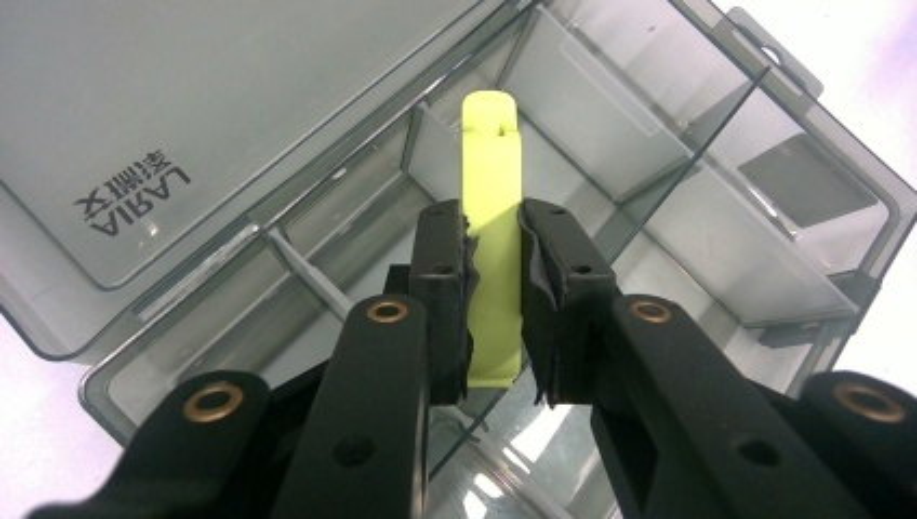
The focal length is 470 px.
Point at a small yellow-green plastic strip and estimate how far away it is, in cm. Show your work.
Pixel: (492, 145)
Edge pixels: (490, 91), (490, 386)
Span in pixels = 386 - 91 = 295 px
Real span ~ 6.2 cm
Distance = focal length * real span / span in pixels = 470 * 6.2 / 295 = 9.9 cm
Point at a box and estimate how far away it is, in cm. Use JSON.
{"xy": [230, 135], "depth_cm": 14.3}
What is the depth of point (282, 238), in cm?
10.5
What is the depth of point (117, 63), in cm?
14.5
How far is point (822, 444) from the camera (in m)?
0.06
